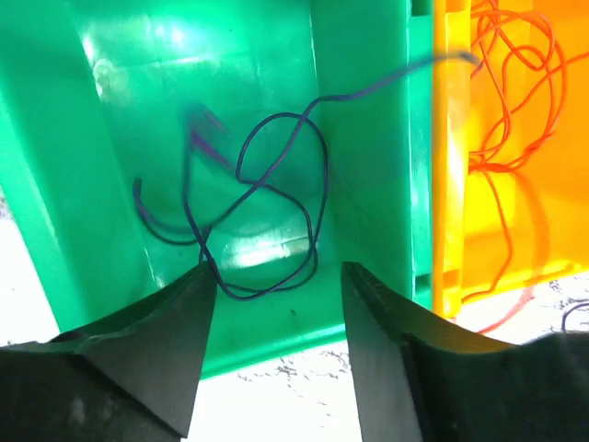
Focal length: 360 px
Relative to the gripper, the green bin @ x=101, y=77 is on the left.
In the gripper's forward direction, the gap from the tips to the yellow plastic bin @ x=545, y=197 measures 6 centimetres.
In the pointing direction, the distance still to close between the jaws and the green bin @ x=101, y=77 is 6 centimetres.
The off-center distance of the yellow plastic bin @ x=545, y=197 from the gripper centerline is 15 centimetres to the right.
